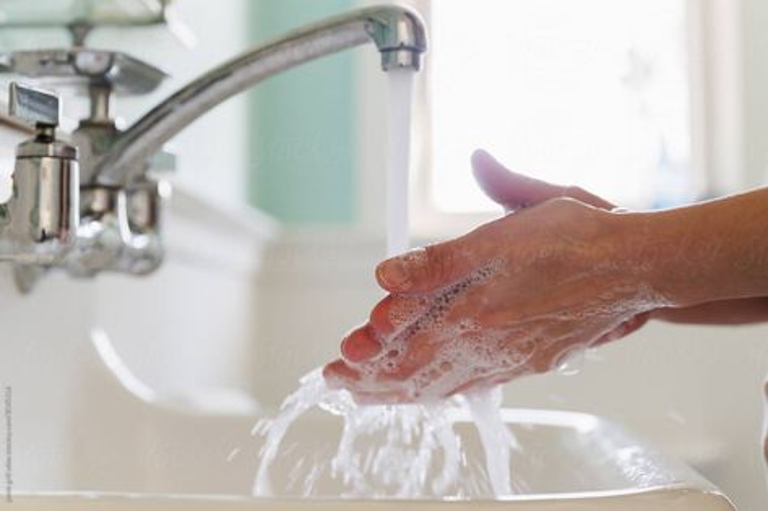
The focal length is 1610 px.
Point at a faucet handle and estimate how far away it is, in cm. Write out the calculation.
Position in the image: (34, 106)
Endpoints: (8, 91), (59, 119)
Apparent size = √((59 − 8)² + (119 − 91)²) = 58 px
Real size ≈ 3.5 cm
Depth = focal length × real size ÷ apparent size = 1610 × 3.5 ÷ 58 = 97.2 cm
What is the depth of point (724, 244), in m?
1.056
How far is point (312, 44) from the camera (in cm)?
113.0
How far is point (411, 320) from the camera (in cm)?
107.7
